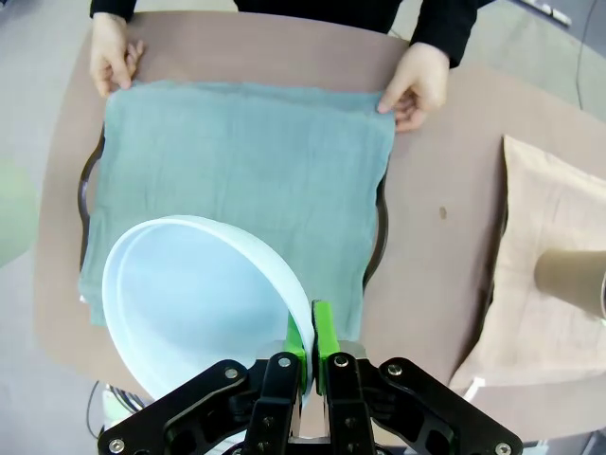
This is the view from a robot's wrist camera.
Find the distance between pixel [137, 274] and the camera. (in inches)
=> Depth: 6.3 inches.
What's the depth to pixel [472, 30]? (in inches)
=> I'd estimate 51.3 inches.
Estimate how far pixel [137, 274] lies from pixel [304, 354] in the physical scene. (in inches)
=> Straight line: 3.9 inches.
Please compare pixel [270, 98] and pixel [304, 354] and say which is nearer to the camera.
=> Pixel [304, 354] is nearer.
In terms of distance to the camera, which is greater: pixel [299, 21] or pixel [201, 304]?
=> Pixel [299, 21] is further.
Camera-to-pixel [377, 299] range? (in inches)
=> That's 17.4 inches.
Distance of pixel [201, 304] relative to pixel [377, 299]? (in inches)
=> Straight line: 12.3 inches.
